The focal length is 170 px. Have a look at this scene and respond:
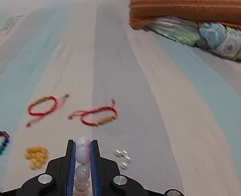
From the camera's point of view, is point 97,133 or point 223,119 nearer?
point 97,133

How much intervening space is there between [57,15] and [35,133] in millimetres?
873

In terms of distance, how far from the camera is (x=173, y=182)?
0.841ft

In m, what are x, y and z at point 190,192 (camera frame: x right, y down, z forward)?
(0.126, 0.152, 0.243)

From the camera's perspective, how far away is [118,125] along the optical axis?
33.9 centimetres

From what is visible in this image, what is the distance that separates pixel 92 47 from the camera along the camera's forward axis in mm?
634

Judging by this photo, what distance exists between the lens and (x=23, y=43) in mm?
644

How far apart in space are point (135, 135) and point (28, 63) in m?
0.422

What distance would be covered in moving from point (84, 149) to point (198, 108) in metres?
0.367

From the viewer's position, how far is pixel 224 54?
0.682 m

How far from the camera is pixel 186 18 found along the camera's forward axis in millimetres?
721

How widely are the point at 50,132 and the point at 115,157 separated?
0.426 ft

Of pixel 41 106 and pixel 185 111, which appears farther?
pixel 185 111

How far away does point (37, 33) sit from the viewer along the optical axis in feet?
2.400

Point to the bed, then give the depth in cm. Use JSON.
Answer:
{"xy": [178, 116], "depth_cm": 37.6}

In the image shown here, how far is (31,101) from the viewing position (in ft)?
1.188

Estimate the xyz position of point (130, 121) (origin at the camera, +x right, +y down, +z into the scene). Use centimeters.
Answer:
(2.1, 4.7, 35.2)

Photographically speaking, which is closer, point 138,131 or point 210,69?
point 138,131
